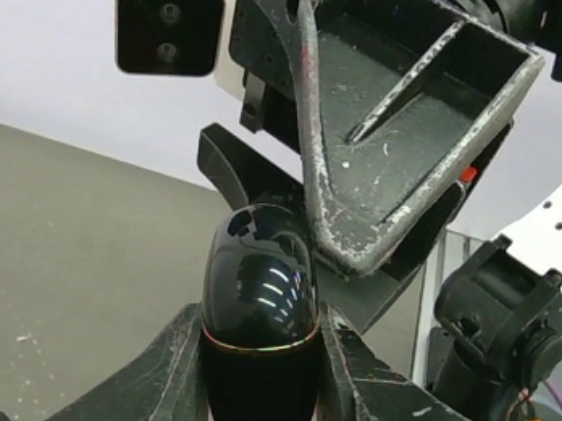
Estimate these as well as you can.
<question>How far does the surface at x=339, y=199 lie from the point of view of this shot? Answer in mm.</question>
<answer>140 mm.</answer>
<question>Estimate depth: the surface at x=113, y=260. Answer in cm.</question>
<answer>61.3 cm.</answer>
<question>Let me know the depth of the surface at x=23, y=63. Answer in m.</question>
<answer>0.838 m.</answer>
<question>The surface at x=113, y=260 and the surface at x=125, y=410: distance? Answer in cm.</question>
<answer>54.9 cm.</answer>
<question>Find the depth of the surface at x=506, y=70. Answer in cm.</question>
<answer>16.3 cm.</answer>
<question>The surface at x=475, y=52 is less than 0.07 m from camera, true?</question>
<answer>No.</answer>
